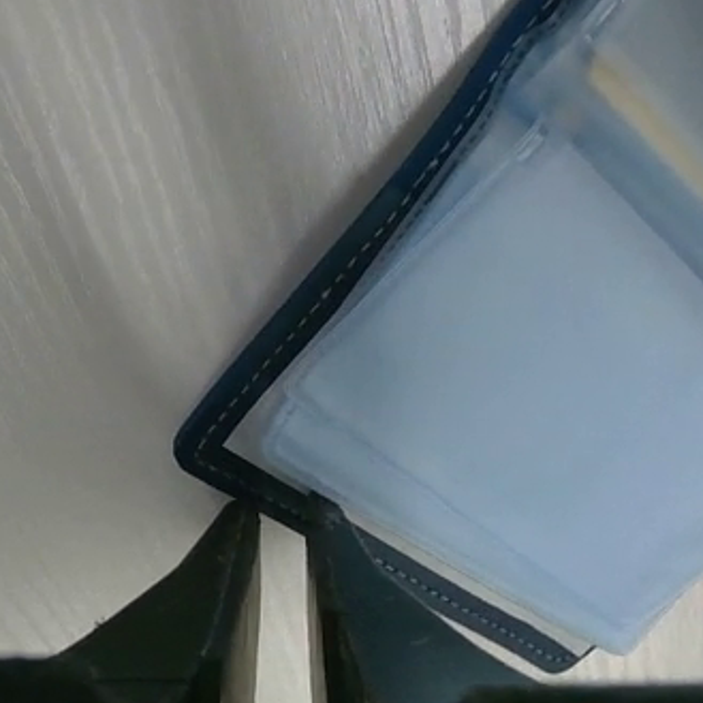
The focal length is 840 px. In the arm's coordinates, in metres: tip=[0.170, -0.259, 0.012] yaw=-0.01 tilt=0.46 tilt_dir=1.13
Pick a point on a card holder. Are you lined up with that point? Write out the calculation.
Card holder: at (590, 345)
Spot straight below the gripper: (278, 511)
Error right in the image ~ 0.052 m
Error up in the image ~ 0.032 m
Image right, in the arm's axes = (cos(yaw), sin(yaw)) = (cos(-0.01), sin(-0.01)) = (1.000, -0.010)
Image up, in the arm's axes = (-sin(yaw), cos(yaw)) = (0.010, 1.000)
Move = error right * image right + error up * image up = 0.052 * (1.000, -0.010) + 0.032 * (0.010, 1.000) = (0.052, 0.031) m
Goal = tip + move = (0.170, -0.259) + (0.052, 0.031) = (0.222, -0.228) m
Distance to move = sqrt(0.052**2 + 0.031**2) = 0.061 m
Lined up (within 0.02 m)? 0.061 >= 0.02, so no
